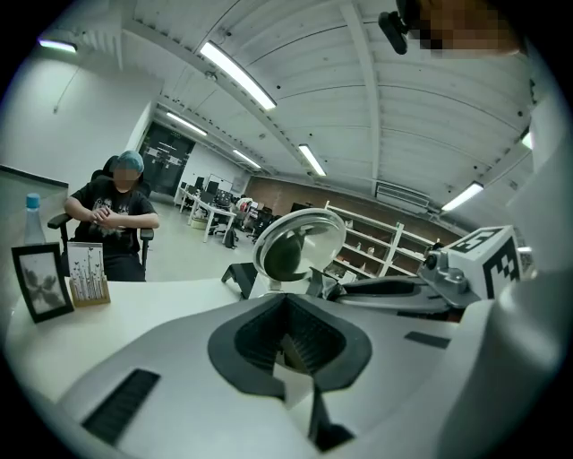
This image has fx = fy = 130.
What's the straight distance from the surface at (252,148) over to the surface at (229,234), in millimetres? approx 3089 mm
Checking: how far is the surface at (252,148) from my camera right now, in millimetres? 4091 mm, roughly.
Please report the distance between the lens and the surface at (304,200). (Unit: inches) Looks like 187.0 in.
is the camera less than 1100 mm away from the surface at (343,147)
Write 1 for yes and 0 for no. 0
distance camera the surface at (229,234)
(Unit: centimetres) About 293.9 cm from the camera.
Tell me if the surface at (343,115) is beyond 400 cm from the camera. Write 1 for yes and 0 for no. 0
